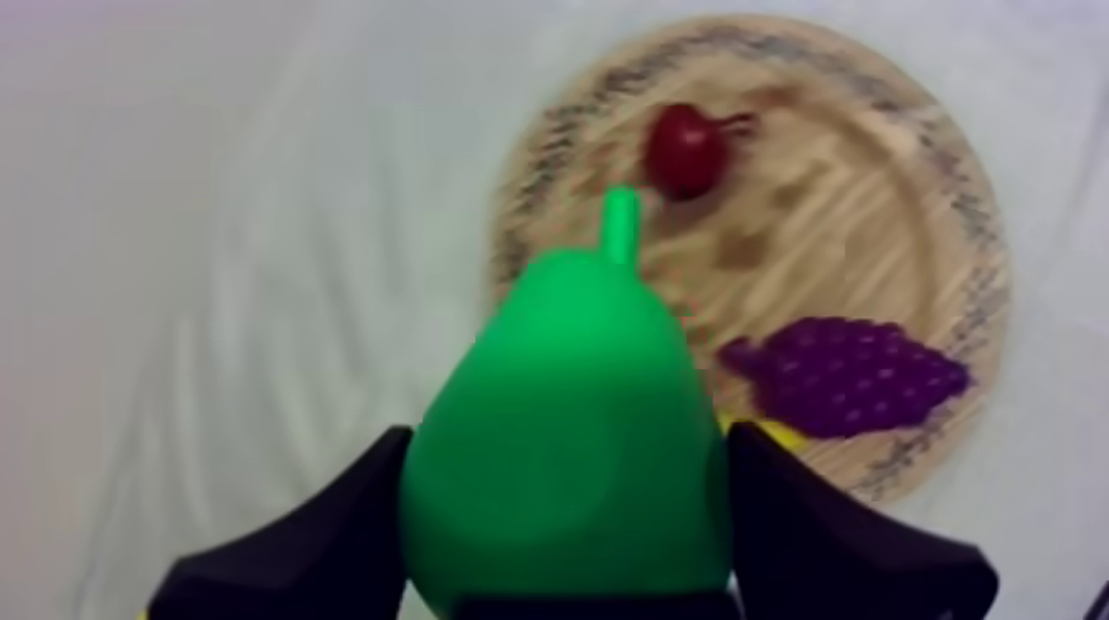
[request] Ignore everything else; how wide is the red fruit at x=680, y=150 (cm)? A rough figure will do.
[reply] 5 centimeters
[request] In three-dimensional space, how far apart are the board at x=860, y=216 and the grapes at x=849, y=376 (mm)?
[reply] 107 millimeters
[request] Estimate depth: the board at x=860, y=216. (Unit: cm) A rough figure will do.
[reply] 35 centimeters
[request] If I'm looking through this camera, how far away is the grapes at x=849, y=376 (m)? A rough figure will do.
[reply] 0.31 meters
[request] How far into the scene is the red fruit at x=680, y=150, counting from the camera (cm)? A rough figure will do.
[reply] 34 centimeters
